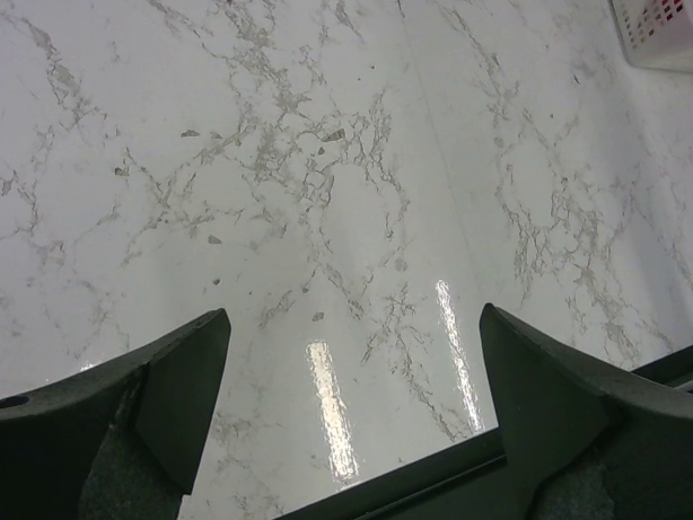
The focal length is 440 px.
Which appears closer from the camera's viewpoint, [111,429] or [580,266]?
[111,429]

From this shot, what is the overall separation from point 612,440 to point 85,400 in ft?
0.288

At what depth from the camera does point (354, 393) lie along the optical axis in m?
0.368

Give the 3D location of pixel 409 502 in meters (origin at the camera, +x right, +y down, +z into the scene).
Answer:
(0.052, 0.203, 0.365)

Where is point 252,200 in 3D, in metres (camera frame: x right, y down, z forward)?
(-0.078, -0.050, 0.371)

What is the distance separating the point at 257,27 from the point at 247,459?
372mm

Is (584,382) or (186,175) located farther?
(186,175)

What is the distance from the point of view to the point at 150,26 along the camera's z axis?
1.218ft

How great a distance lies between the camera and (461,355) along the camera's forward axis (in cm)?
41.0

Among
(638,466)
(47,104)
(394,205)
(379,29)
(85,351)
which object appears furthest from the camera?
(379,29)

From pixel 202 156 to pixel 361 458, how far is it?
0.280m

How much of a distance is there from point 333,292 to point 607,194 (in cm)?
37.8

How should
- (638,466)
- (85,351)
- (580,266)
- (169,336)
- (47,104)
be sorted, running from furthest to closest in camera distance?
(580,266) > (47,104) > (85,351) > (169,336) > (638,466)

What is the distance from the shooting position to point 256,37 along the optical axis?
404 mm

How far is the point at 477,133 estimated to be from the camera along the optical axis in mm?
473

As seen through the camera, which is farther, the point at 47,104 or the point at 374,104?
the point at 374,104

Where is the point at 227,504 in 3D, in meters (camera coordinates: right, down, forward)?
(-0.086, 0.177, 0.318)

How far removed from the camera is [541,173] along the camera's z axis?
49.5 centimetres

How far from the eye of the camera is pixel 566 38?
0.562 meters

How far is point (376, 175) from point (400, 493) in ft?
0.921

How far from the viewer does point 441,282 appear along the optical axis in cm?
41.9

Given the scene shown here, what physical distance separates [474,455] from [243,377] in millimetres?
222

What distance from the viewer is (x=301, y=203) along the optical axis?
0.386 m
